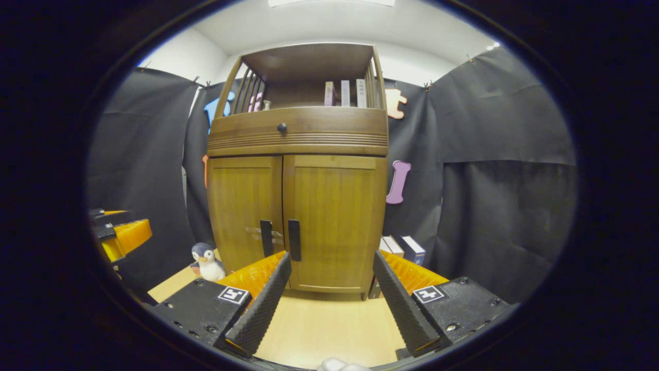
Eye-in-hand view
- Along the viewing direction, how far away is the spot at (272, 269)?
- About 11.3 centimetres.
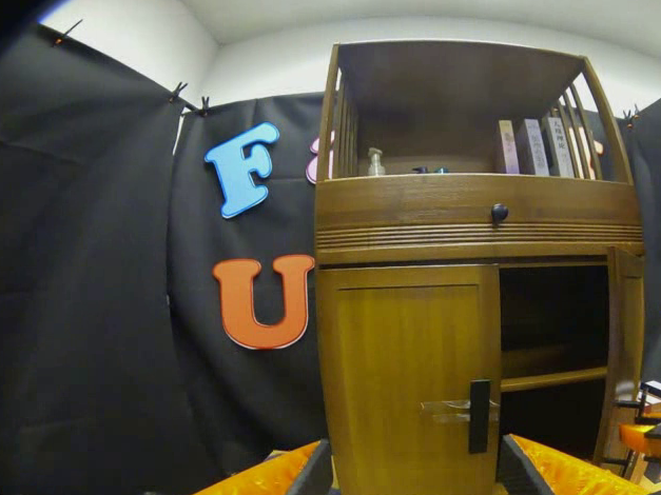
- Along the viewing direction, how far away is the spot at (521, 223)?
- About 43.1 centimetres.
